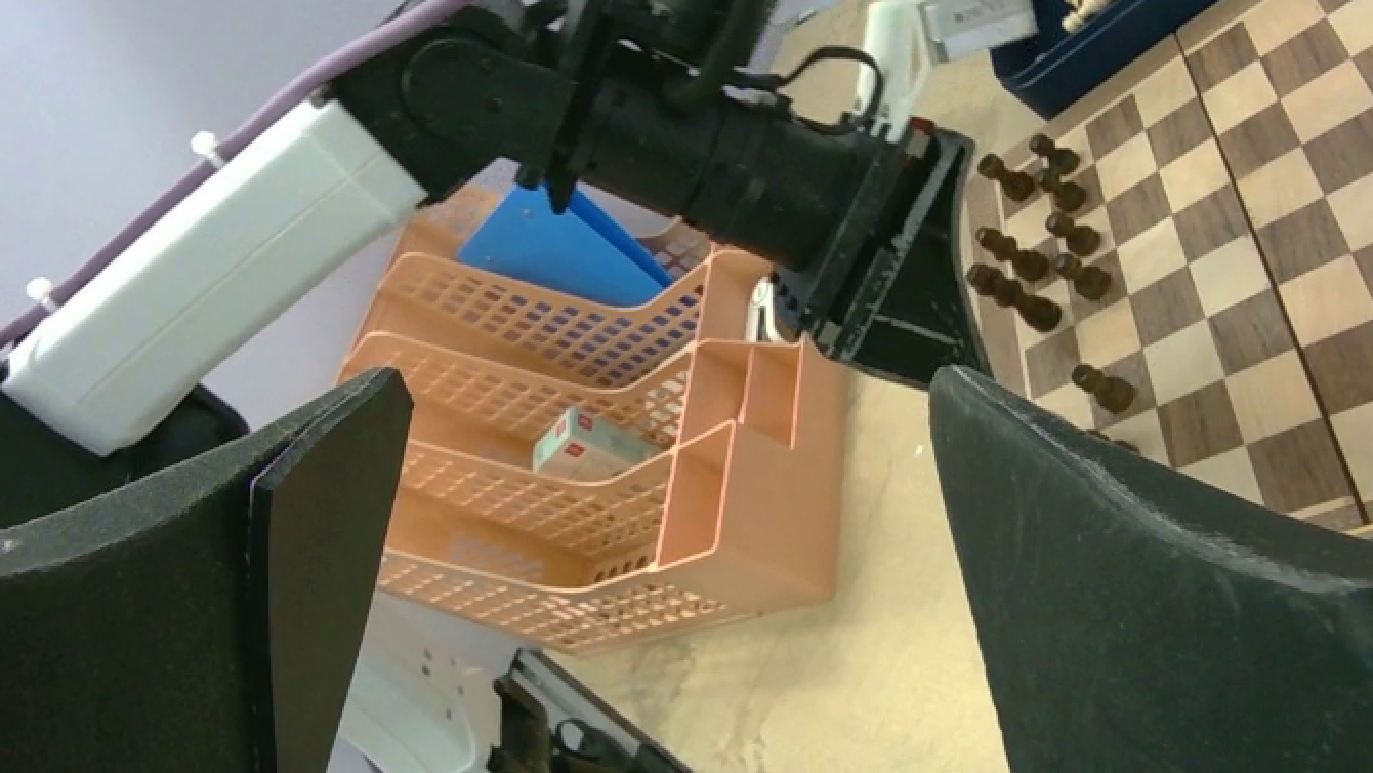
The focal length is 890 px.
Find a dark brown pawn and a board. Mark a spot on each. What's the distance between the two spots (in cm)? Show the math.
Dark brown pawn: pixel (1115, 394), depth ≈ 38.8 cm
Board: pixel (1363, 60), depth ≈ 36.6 cm
Difference in the image plane ≈ 17.0 cm
Depth difference = 38.8 - 36.6 = 2.2 cm
Distance = sqrt(difference in the image plane^2 + depth difference^2) = sqrt(17.0^2 + 2.2^2) = 17.1 cm
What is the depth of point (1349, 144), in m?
0.355
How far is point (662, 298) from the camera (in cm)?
72.9
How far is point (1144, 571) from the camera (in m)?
0.082
